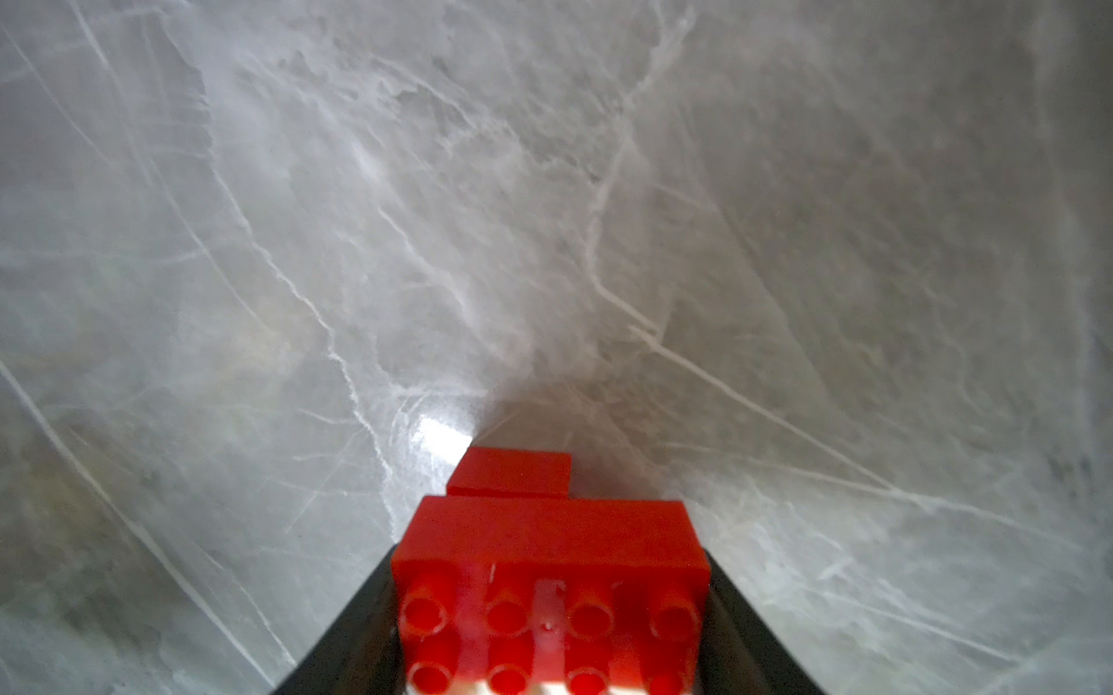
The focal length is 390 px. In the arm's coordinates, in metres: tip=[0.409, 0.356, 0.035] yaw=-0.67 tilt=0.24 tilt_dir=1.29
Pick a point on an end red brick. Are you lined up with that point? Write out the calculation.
End red brick: at (548, 559)
Where the gripper would land: (555, 568)
Offset right in the image ≈ -0.001 m
Offset up in the image ≈ 0.014 m
Image right, in the arm's axes = (cos(yaw), sin(yaw)) = (cos(-0.67), sin(-0.67)) = (0.784, -0.621)
Image up, in the arm's axes = (-sin(yaw), cos(yaw)) = (0.621, 0.784)
Move = offset right · image right + offset up · image up = -0.001 · (0.784, -0.621) + 0.014 · (0.621, 0.784) = (0.008, 0.012) m
Target = tip + move = (0.409, 0.356) + (0.008, 0.012) = (0.417, 0.368) m
Length of the move = √(0.008² + 0.012²) = 0.014 m
Lined up (within 0.02 m)? 0.014 < 0.02, so yes
